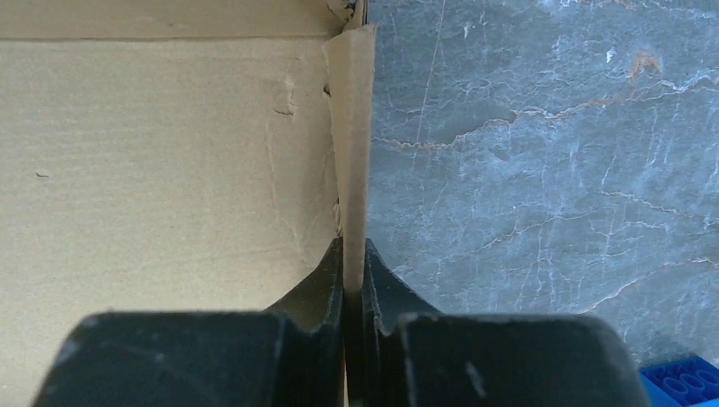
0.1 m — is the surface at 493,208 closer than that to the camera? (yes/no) No
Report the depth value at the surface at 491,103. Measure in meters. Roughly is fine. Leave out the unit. 0.15
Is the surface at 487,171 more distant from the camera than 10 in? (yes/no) No
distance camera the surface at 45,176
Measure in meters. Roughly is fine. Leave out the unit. 0.12
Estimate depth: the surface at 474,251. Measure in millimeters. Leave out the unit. 181
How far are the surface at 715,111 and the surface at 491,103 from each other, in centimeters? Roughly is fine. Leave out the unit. 13
